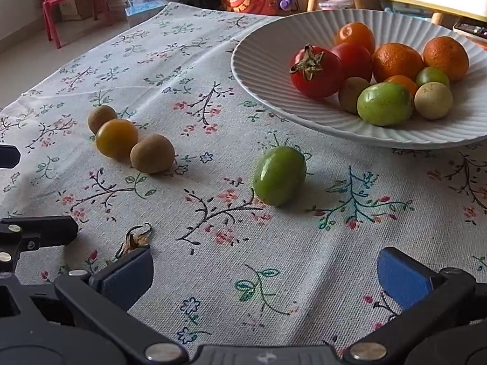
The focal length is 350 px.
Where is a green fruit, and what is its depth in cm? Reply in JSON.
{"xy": [279, 175], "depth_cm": 17.7}
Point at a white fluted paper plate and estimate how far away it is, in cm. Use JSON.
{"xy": [486, 98], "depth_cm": 20.0}
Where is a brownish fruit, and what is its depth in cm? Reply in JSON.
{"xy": [116, 140], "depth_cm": 22.0}
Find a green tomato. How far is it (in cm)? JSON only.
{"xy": [429, 75], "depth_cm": 21.3}
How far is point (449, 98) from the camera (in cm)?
19.1
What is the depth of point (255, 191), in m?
0.185
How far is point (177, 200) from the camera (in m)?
0.197
